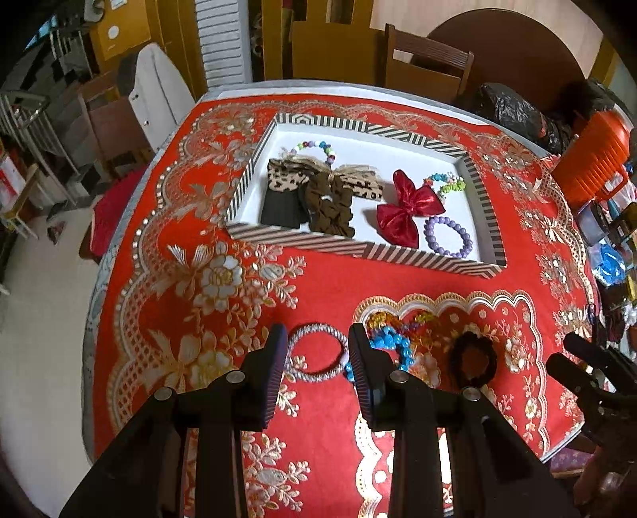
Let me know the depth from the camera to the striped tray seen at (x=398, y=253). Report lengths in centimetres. 24.3 centimetres.
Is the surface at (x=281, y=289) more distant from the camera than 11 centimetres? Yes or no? Yes.
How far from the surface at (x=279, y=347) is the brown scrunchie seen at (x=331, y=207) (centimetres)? 19.6 centimetres.
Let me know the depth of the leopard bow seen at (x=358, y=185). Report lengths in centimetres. 29.4 centimetres.
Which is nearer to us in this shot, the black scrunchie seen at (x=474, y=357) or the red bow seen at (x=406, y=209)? The black scrunchie.
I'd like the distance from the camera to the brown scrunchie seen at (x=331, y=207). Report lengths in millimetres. 267 millimetres.
